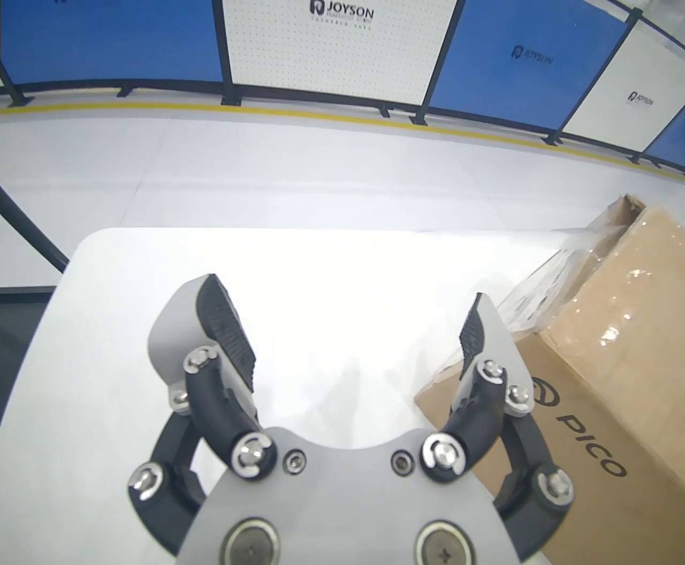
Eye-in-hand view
The depth of pixel (180, 246) is 1.0ft.
Between pixel (300, 192) and pixel (410, 345), the distance is 4.2ft.
Pixel (113, 521) has a depth from the camera of 0.5ft.
Along the camera's viewing axis, pixel (430, 107) is 6.9ft out.
Pixel (410, 345) sits 0.9ft from the camera.
The direct distance between pixel (405, 219) and pixel (180, 246) works out to 4.2ft.
The segment joining pixel (430, 107) and pixel (329, 37) has a length of 3.2ft.
In this image, the depth of pixel (300, 192) is roughly 4.6ft.
